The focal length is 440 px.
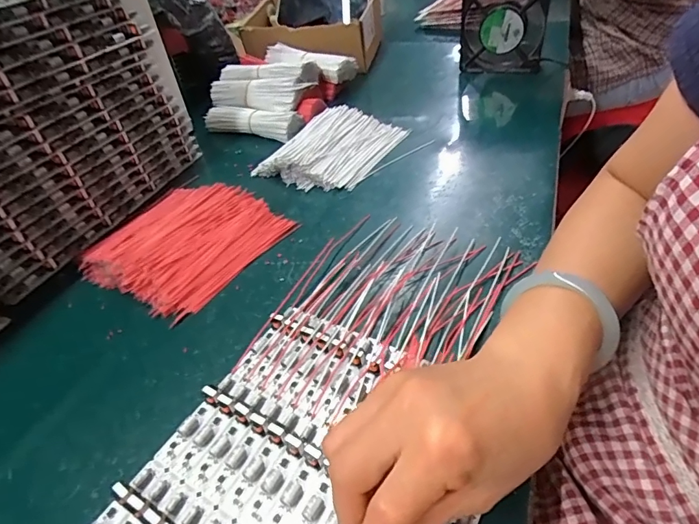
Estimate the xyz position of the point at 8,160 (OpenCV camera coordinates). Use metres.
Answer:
(-0.294, -0.088, 0.381)

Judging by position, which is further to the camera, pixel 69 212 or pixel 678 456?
pixel 69 212

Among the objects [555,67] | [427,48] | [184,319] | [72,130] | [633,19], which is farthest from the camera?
[633,19]

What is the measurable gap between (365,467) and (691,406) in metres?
0.204

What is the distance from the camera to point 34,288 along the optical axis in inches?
16.69

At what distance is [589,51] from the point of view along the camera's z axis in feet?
3.402

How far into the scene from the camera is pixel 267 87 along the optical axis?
62.7cm

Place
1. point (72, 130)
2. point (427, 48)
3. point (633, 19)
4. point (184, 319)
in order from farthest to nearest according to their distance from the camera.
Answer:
point (633, 19)
point (427, 48)
point (72, 130)
point (184, 319)

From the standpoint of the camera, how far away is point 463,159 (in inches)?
20.54

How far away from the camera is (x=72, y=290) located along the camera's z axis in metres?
0.419

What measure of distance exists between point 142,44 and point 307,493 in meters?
0.458

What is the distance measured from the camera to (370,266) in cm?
40.3

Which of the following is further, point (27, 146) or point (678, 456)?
point (27, 146)

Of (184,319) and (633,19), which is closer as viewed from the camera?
(184,319)

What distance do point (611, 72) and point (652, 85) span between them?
106 mm

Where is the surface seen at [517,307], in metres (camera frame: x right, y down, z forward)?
(0.104, 0.028, 0.273)

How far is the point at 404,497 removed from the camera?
18.6 centimetres

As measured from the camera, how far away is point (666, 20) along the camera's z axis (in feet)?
3.211

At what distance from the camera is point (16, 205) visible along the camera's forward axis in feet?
1.294

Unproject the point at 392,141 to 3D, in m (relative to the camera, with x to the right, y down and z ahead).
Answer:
(0.056, -0.157, 0.575)

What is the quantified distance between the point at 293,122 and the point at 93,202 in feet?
0.892

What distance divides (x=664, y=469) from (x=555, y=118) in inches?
17.87

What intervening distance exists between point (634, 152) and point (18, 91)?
496 mm
